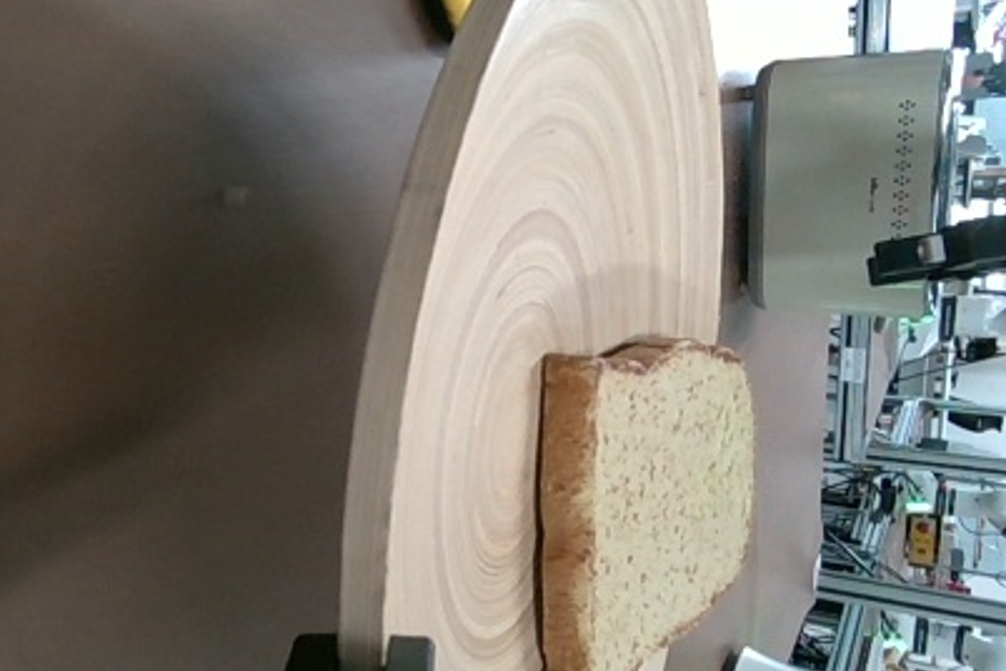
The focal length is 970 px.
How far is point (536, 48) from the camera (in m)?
0.23
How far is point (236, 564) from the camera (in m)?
0.34
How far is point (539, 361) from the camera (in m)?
0.27
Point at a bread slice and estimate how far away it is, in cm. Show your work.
Position in the image: (644, 421)
Edge pixels: (645, 341), (645, 659)
Apparent size = 659 - 341 = 318 px
Actual size: about 10.2 cm
Distance from the camera = focal length * actual size / apparent size = 970 * 10.2 / 318 = 31.1 cm
